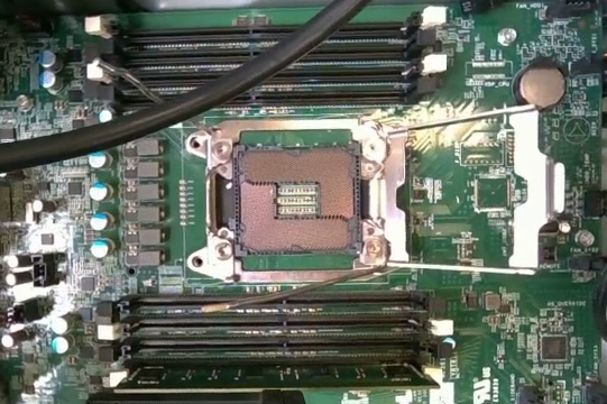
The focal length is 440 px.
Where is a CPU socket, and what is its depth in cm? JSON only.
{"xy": [286, 196], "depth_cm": 21.0}
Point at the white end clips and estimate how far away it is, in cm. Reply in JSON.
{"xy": [111, 331], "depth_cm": 19.4}
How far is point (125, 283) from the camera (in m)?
0.213
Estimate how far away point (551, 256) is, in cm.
20.1
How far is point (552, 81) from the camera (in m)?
0.201
